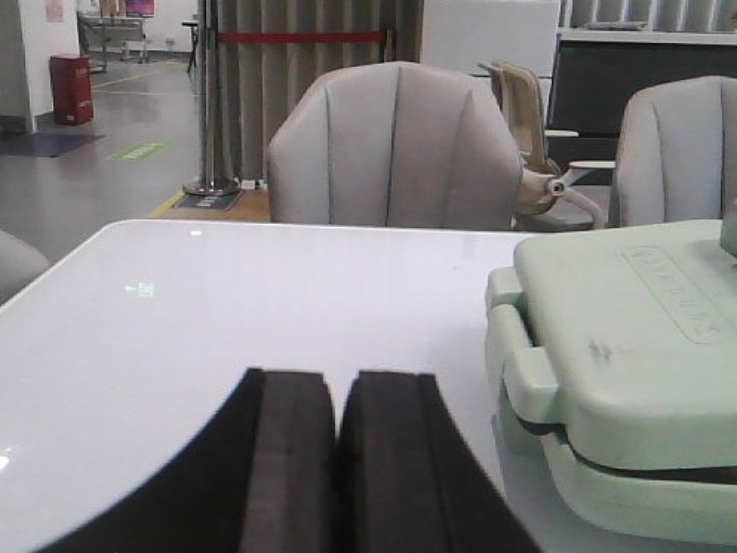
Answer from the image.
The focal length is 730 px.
The distance from the camera to the surface at (221, 300) comes out to 70 centimeters.
The surface at (238, 550) sits 8 centimeters from the camera.
The surface at (138, 393) lies at roughly 53 centimeters from the camera.
The range from the camera to the surface at (149, 396) is 52 centimeters.
The actual distance between the surface at (138, 393) and the surface at (238, 550) is close to 48 centimeters.
The distance from the camera to the surface at (614, 399) is 35 centimeters.
Seen from the camera, the surface at (392, 240) lies at a depth of 89 centimeters.
